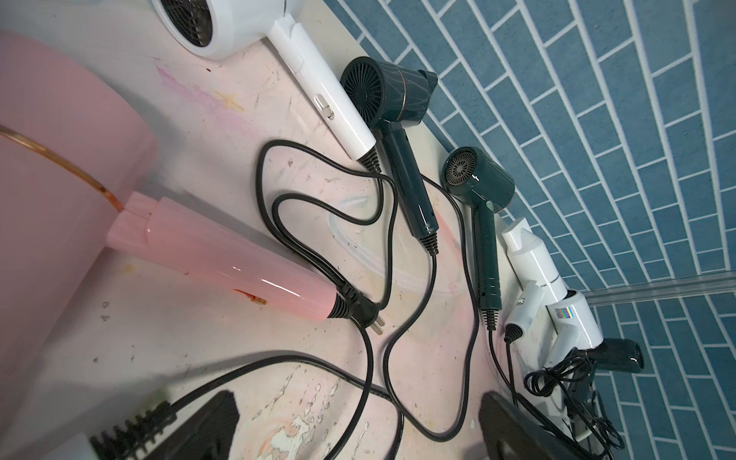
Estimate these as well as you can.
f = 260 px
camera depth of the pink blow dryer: 10 centimetres.
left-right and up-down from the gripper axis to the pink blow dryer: Left 11 centimetres, up 8 centimetres.
